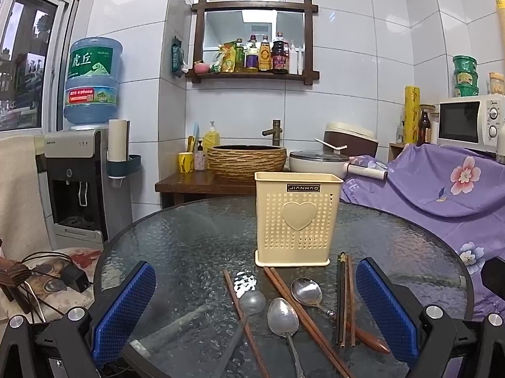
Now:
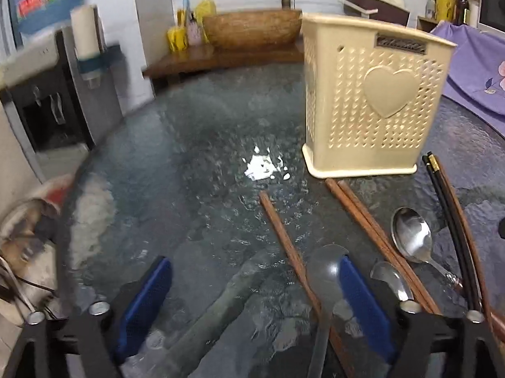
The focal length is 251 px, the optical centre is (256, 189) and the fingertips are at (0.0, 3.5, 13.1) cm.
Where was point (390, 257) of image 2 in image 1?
[289, 301]
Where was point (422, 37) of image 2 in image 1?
[316, 181]
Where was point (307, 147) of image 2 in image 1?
[258, 251]
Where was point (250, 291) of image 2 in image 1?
[204, 316]
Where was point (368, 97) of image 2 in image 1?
[285, 219]
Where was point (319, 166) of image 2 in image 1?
[261, 260]
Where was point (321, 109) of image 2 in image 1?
[260, 226]
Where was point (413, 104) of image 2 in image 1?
[316, 221]
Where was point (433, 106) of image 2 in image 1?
[331, 221]
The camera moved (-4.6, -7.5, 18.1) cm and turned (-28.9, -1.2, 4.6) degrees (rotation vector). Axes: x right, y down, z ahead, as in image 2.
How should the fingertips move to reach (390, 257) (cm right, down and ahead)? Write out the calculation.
In image 1: (289, 301)
Lens distortion: too large to triangulate
Depth by eye: about 17.1 cm
Right of the camera: about 10.5 cm
Down from the camera: about 5.3 cm
Offset = (right, down, depth) - fingertips = (10.5, 5.3, 17.1) - (0.0, 3.5, 13.1) = (10.5, 1.8, 4.0) cm
Is that point where the fingertips would close? no
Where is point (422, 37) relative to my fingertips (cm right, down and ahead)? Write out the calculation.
In image 1: (316, 181)
Lens distortion: too large to triangulate
Depth by eye: about 14.7 cm
Right of the camera: about 14.0 cm
Down from the camera: about -12.8 cm
Offset = (right, down, depth) - fingertips = (14.0, -12.8, 14.7) - (0.0, 3.5, 13.1) = (14.0, -16.3, 1.6) cm
Is that point where the fingertips would close? no
